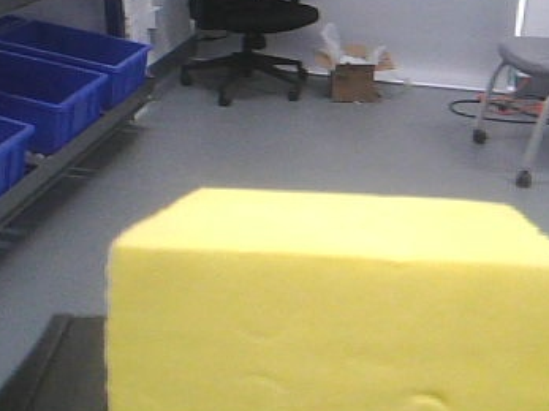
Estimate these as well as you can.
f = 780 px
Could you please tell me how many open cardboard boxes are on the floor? Just one
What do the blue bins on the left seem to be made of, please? They seem to be made of plastic.
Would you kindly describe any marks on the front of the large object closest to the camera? Faint rounded dents
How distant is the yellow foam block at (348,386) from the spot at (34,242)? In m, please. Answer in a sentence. I get 2.38 meters.
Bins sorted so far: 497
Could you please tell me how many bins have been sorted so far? 497 bins
